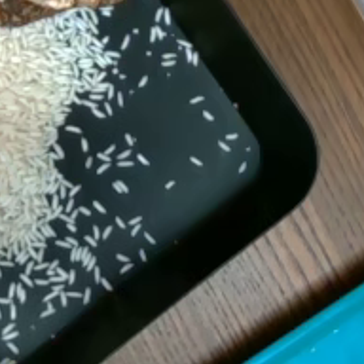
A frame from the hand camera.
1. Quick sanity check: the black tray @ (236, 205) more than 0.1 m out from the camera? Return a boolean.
True
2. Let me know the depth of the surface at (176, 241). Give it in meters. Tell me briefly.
Estimated at 0.27 m.
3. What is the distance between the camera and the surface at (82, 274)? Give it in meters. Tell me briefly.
0.26 m.
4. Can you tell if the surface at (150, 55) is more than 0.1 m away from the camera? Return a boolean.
True
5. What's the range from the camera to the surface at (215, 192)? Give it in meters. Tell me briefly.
Around 0.28 m.
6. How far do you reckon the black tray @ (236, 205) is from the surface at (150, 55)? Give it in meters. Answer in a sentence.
That's roughly 0.08 m.
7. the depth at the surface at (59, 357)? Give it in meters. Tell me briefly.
Around 0.26 m.
